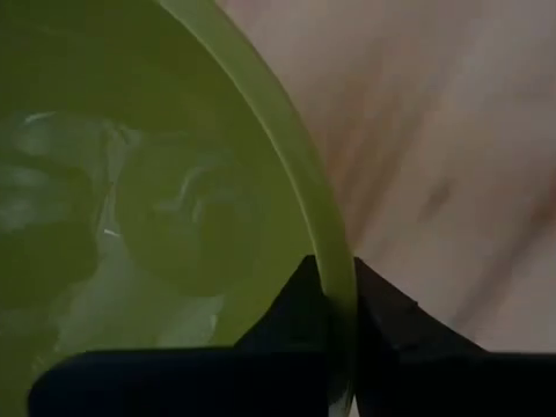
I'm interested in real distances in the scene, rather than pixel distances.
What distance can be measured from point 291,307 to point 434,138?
0.116 m

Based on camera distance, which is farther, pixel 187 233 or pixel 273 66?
pixel 273 66

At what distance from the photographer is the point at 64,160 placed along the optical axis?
0.137m

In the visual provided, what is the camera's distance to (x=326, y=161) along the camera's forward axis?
7.07 inches

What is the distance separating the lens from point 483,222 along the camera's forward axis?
0.154 metres

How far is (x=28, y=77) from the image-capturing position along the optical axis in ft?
0.413

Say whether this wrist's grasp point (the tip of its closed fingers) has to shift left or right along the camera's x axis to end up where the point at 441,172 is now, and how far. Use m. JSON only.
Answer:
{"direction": "right", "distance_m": 0.051}

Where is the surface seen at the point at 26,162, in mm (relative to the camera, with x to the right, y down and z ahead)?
(-88, -16, 138)

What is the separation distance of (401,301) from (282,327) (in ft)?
0.087

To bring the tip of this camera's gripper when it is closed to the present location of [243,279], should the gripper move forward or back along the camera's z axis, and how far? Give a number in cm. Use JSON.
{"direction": "forward", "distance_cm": 2.1}

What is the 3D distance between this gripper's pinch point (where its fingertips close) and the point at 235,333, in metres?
0.047

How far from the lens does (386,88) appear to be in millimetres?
162

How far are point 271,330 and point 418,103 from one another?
0.129m

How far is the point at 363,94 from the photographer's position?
166mm

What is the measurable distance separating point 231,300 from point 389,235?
83 mm

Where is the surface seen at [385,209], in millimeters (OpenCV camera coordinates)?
(50, 0, 172)

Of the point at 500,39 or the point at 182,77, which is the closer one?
the point at 182,77

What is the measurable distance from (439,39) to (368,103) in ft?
0.125

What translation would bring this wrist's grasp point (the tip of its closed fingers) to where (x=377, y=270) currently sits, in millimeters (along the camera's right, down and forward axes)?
(29, 10, 71)

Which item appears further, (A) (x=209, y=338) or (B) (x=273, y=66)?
(B) (x=273, y=66)

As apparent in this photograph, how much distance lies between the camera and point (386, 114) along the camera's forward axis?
0.537ft

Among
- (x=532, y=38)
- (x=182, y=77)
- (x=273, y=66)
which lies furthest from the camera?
(x=273, y=66)

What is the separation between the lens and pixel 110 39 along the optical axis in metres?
0.113

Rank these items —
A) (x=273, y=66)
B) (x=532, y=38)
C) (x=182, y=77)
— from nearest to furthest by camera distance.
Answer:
(x=182, y=77) < (x=532, y=38) < (x=273, y=66)

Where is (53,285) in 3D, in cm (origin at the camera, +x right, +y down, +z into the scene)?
(-8.3, 2.9, 14.7)

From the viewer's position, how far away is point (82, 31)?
11.4 centimetres

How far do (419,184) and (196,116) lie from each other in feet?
0.329
